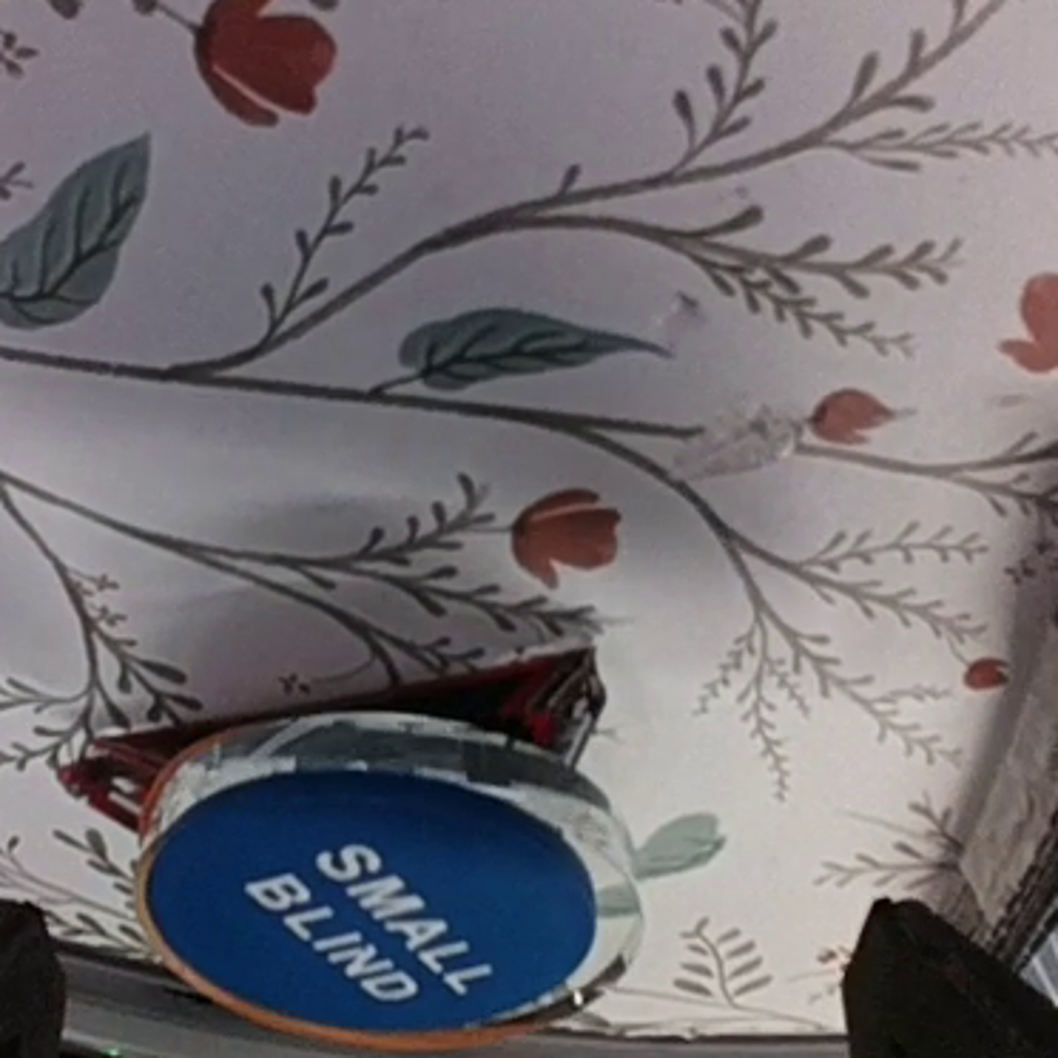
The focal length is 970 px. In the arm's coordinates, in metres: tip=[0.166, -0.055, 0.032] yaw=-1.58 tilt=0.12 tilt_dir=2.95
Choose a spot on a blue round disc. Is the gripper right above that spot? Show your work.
Blue round disc: at (359, 900)
Going straight down, the gripper lands at: (454, 946)
Error right in the picture ≈ -0.010 m
Error up in the picture ≈ 0.009 m
Picture right, in the arm's axes = (cos(yaw), sin(yaw)) = (cos(-1.58), sin(-1.58)) = (-0.009, -1.000)
Picture up, in the arm's axes = (-sin(yaw), cos(yaw)) = (1.000, -0.009)
Move = error right · picture right + error up · picture up = -0.010 · (-0.009, -1.000) + 0.009 · (1.000, -0.009) = (0.009, 0.010) m
New position = tip + move = (0.166, -0.055) + (0.009, 0.010) = (0.175, -0.045) m
Distance to move = √(0.009² + 0.010²) = 0.013 m
Lined up (within 0.02 m)? 0.013 < 0.02, so yes
